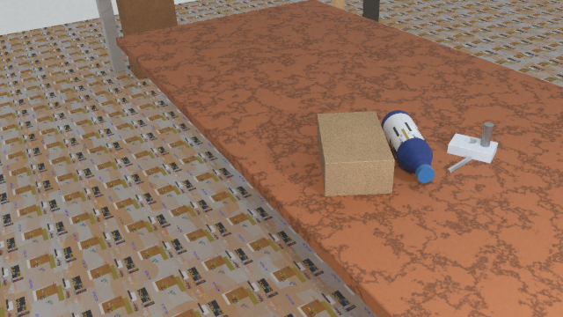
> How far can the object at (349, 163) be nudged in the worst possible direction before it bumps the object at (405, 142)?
1.6 cm
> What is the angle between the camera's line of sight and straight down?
59°
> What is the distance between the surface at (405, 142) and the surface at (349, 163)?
13.8 cm
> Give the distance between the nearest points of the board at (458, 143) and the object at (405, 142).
5.2 cm
